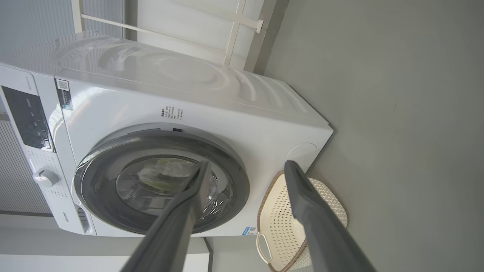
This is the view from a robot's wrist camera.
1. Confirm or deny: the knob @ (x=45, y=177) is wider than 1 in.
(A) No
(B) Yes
(B) Yes
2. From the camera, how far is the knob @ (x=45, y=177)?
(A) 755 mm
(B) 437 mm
(B) 437 mm
